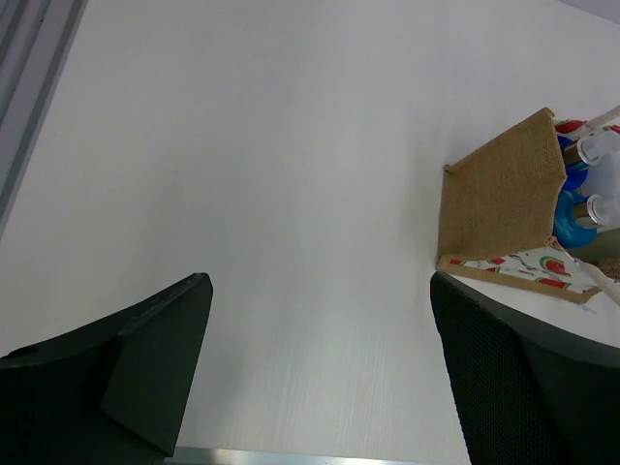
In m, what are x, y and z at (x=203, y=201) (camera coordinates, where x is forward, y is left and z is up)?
(0.397, 0.117, 0.033)

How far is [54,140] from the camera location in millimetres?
374

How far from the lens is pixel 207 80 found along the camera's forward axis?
429mm

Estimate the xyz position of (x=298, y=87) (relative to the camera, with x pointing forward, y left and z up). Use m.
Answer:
(0.456, 0.020, 0.176)

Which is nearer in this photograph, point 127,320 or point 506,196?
point 127,320

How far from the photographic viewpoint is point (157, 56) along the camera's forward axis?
421 millimetres

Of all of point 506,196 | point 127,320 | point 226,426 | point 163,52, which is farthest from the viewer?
point 163,52

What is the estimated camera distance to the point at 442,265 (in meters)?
0.443

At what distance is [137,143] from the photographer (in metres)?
0.394

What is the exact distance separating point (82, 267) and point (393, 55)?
44.8cm

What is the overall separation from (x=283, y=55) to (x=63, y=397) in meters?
0.465

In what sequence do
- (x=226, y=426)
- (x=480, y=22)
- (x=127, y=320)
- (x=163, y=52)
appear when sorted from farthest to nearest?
(x=480, y=22) > (x=163, y=52) > (x=226, y=426) > (x=127, y=320)

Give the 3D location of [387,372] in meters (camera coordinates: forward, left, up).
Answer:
(0.406, -0.077, -0.150)

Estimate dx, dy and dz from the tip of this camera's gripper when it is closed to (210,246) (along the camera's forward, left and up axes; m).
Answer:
(0.240, 0.108, 0.005)

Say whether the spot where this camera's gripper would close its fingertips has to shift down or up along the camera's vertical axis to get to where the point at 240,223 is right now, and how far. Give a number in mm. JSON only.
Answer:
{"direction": "up", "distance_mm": 30}

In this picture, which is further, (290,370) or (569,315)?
(569,315)

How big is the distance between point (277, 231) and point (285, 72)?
198 millimetres

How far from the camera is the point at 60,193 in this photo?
36.4 centimetres

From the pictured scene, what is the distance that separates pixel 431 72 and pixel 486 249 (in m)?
0.271

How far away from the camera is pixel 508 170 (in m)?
0.383

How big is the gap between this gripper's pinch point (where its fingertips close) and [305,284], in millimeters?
258

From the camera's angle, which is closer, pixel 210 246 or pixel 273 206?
pixel 210 246

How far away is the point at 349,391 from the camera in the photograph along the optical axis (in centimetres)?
39.1

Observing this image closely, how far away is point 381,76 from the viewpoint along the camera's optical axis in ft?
1.610

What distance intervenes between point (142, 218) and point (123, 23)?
0.749ft

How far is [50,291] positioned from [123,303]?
0.064 m

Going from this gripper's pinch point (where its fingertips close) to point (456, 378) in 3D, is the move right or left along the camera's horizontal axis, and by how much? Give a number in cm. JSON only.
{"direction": "right", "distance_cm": 4.5}
